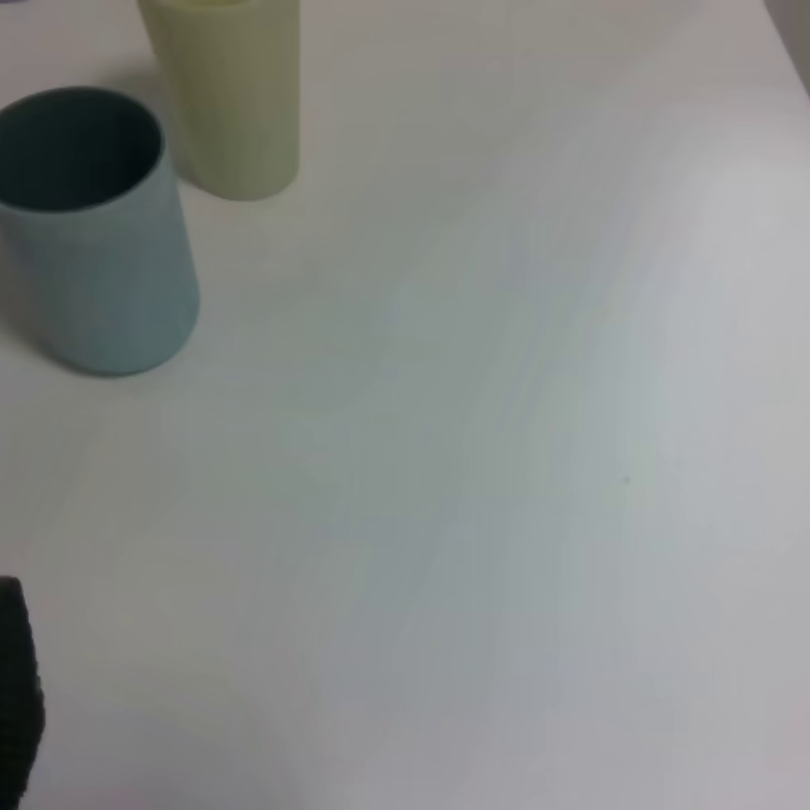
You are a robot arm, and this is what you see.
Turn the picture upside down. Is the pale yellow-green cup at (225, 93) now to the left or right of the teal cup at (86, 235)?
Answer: left
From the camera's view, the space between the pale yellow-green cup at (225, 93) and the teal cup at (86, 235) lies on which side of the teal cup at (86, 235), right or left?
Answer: right
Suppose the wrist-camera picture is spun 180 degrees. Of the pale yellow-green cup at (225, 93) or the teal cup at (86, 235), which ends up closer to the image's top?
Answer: the teal cup
